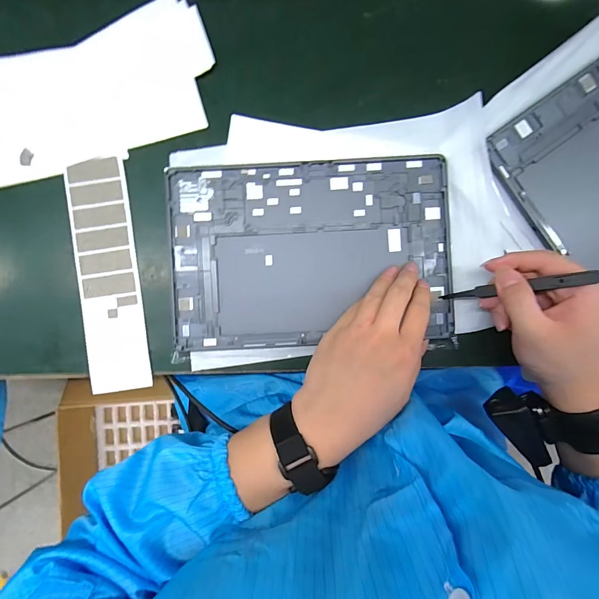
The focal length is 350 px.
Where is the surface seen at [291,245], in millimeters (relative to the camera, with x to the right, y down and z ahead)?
(-7, -50, 326)

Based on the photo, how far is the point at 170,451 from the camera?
27.5 cm

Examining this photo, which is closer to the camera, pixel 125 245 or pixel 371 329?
pixel 371 329

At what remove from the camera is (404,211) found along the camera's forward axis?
32.6 centimetres

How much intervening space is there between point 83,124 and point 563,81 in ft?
1.43

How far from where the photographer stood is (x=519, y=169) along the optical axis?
0.31m

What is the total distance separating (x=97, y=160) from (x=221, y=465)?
0.30 m

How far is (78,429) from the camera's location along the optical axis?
2.689 ft

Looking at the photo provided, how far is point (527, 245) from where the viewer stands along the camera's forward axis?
307mm

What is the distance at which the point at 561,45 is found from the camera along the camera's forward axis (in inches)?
11.92

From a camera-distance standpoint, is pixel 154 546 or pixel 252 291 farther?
pixel 252 291

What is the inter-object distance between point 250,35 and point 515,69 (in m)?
0.24

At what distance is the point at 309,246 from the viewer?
326 mm

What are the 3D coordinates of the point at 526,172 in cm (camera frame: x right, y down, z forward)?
(19.8, -11.1, 30.7)

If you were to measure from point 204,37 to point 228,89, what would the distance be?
51 millimetres

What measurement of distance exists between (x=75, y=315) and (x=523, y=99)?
1.457 feet

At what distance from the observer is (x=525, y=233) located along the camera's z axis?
307 mm

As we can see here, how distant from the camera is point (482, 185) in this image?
306mm

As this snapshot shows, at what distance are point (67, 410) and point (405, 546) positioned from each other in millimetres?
831

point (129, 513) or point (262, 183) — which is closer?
point (129, 513)

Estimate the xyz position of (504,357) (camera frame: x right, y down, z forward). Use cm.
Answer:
(17.3, 4.9, 29.7)
